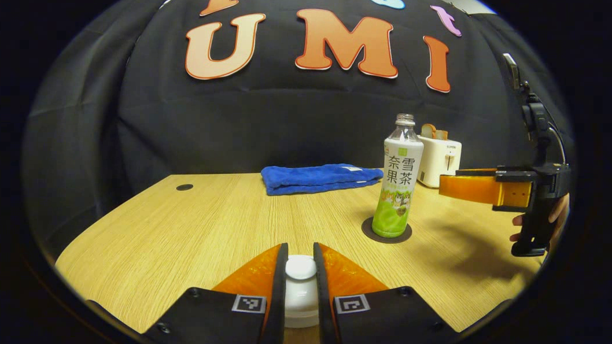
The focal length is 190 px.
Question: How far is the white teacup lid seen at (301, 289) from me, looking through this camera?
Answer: 9.4 cm.

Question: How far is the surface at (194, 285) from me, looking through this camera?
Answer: 15.9 cm.

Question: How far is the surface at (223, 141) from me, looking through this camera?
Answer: 58.3 cm.

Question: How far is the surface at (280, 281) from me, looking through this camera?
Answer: 9.3 cm.

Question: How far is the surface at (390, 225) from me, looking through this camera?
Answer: 26.9 cm.

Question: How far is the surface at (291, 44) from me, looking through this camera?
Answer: 47.4 cm.

